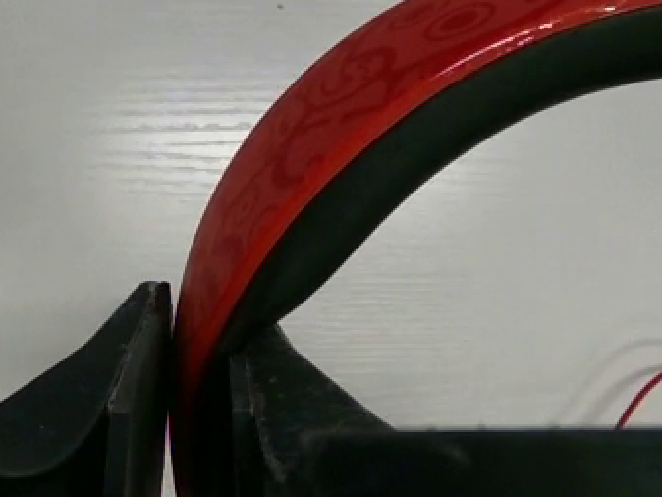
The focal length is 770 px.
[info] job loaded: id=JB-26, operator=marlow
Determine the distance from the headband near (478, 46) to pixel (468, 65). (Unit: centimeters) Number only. 0.3
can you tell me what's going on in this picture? a dark gripper is holding a shiny curved band, red on the outside and dark on the inside, above a pale surface with a faint wood grain.
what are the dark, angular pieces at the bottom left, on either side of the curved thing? the gripper's fingers
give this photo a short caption gripper holding a curved red-and-black band
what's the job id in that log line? JB-26
